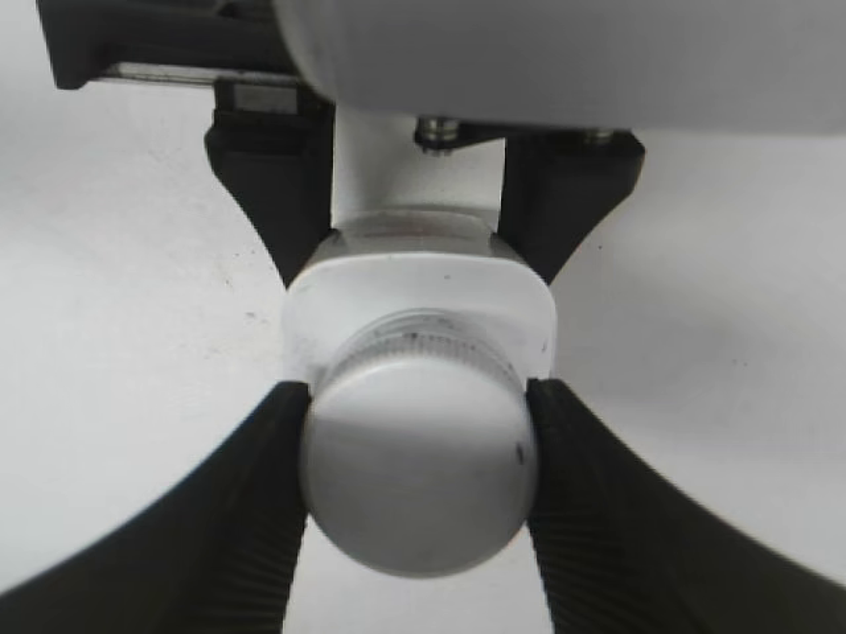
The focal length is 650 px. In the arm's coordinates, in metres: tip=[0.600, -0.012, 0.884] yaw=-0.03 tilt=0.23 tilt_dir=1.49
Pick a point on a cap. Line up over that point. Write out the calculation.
Cap: pixel (419, 482)
Going straight down, the gripper lands at: (419, 429)
Gap right in the picture ≈ 0.000 m
Gap up in the picture ≈ -0.001 m
Picture right, in the arm's axes = (cos(yaw), sin(yaw)) = (cos(-0.03), sin(-0.03)) = (1.000, -0.030)
Picture up, in the arm's axes = (-sin(yaw), cos(yaw)) = (0.030, 1.000)
Move = gap right · picture right + gap up · picture up = 0.000 · (1.000, -0.030) + (-0.001) · (0.030, 1.000) = (0.000, -0.001) m
Target = tip + move = (0.600, -0.012) + (0.000, -0.001) = (0.600, -0.013) m
Length of the move = √(0.000² + (-0.001)²) = 0.001 m
Lined up before moving (within 0.02 m)? 0.001 < 0.02, so yes
